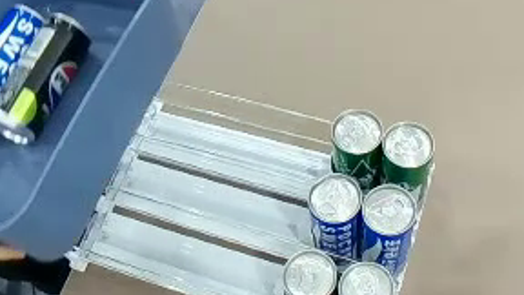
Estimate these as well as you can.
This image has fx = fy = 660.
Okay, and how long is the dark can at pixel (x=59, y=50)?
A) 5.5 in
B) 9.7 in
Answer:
A
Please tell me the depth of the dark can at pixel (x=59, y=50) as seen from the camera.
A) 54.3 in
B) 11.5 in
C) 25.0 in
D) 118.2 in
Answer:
C
